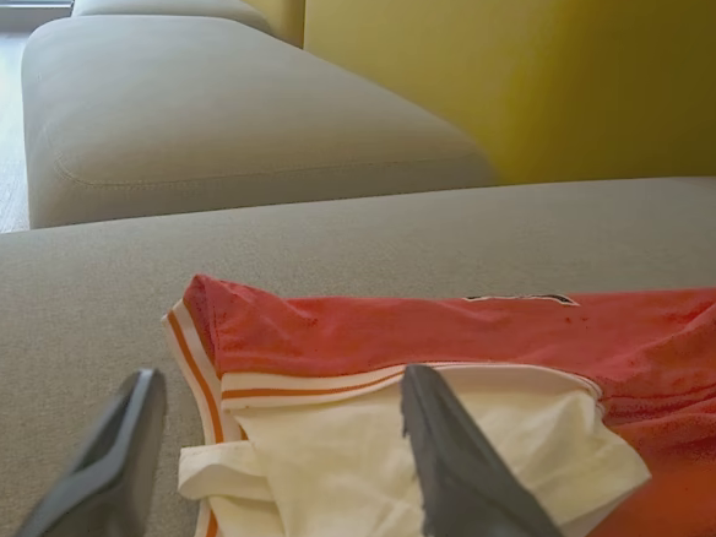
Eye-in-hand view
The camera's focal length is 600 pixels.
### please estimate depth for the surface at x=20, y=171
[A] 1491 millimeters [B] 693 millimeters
A

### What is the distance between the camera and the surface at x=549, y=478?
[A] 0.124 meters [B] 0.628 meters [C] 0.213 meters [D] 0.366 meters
C

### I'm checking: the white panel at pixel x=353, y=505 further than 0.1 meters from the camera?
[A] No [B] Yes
B

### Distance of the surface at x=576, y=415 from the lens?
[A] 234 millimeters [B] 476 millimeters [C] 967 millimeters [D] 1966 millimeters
A

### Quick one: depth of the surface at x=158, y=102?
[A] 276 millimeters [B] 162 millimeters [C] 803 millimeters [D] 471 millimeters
C

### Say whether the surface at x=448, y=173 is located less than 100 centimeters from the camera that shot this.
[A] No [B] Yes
B

